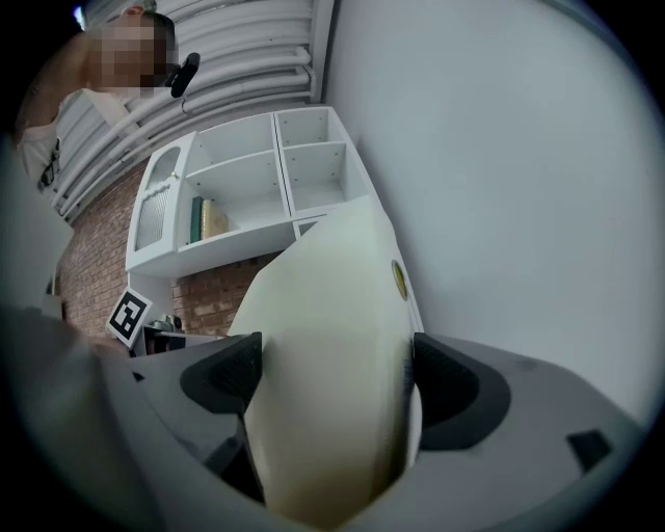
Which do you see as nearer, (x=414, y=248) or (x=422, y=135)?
(x=422, y=135)

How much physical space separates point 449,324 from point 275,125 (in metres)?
1.083

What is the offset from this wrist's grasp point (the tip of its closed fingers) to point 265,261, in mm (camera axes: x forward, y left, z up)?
(609, 322, 58)

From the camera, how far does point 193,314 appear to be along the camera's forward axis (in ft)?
2.025

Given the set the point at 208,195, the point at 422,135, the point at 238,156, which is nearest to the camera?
the point at 422,135

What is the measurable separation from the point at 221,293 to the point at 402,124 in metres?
1.082

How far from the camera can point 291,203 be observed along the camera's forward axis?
45.7 centimetres

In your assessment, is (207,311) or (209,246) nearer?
(209,246)

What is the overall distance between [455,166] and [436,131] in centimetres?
13.4

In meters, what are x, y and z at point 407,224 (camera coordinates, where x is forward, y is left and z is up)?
(0.629, -0.316, 0.160)

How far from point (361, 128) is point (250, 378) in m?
1.090

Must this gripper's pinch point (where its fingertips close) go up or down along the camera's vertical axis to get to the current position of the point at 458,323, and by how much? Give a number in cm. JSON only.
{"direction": "down", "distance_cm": 16.3}

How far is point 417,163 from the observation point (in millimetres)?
480

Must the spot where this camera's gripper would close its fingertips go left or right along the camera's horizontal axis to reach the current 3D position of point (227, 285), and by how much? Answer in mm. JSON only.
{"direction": "left", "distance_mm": 512}

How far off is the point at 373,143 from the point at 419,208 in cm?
44.6

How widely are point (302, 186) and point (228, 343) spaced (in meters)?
0.796

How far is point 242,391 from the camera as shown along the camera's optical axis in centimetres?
6.2

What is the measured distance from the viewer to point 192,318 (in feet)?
2.009

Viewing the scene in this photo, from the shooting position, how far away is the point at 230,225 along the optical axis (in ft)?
2.155

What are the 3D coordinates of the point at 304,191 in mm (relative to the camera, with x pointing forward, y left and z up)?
(727, 144, 348)

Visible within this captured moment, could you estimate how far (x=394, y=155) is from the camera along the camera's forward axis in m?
0.577

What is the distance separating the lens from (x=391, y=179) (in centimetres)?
65.0

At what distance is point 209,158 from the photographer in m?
0.638

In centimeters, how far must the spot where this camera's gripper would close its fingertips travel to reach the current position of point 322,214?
40.7

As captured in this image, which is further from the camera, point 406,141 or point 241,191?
point 241,191

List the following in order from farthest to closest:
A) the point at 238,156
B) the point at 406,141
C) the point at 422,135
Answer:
1. the point at 238,156
2. the point at 406,141
3. the point at 422,135

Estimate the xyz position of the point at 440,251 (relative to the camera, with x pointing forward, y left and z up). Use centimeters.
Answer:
(49.6, -37.5, 3.7)
